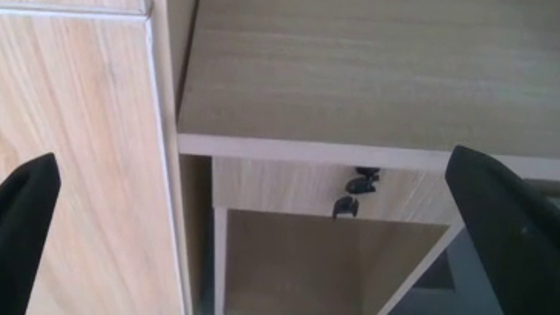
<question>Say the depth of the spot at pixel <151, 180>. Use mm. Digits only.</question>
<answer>495</answer>
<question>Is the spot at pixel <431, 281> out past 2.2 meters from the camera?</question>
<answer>Nope</answer>
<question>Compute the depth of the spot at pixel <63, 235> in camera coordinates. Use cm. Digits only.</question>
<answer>60</answer>
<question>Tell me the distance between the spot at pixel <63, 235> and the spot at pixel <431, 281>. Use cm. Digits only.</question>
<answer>84</answer>
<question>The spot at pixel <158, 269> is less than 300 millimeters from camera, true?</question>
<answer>Nope</answer>
